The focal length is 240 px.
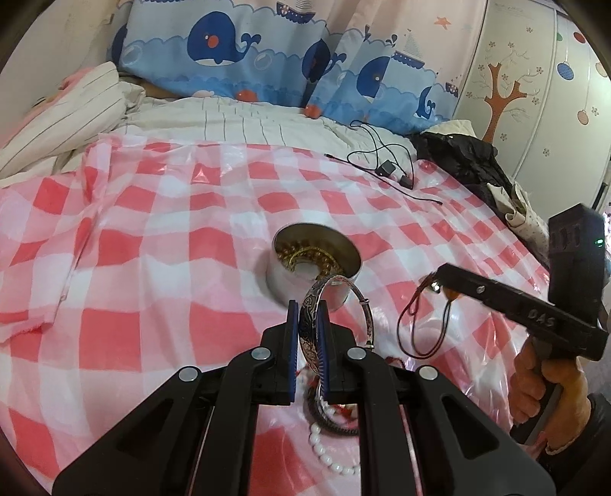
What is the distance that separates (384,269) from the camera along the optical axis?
0.298 m

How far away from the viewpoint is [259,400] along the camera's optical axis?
0.064 meters

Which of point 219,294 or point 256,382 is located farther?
point 219,294

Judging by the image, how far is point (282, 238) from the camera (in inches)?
10.56

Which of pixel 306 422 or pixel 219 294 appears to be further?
pixel 219 294

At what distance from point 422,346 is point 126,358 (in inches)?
11.26

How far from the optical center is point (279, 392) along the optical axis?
0.211ft

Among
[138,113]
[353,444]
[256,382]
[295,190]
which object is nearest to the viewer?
[256,382]

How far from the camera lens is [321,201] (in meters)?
0.397

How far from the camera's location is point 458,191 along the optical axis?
2.116 ft

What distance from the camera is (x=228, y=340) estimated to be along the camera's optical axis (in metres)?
0.171

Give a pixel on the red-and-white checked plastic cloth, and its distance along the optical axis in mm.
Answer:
(152, 236), 228 mm

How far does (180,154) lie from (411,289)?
46.2 centimetres

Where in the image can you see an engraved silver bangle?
(311,301)

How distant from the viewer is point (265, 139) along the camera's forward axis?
0.589 m

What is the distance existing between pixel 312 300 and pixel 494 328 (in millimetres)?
318

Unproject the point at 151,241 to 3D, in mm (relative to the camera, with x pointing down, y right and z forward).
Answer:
(-9, -169, 221)

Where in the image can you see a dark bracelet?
(335, 424)

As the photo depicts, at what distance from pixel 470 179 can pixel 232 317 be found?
847 millimetres

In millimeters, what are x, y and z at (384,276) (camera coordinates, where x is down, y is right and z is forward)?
(34, 103, 288)

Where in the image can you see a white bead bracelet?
(328, 454)
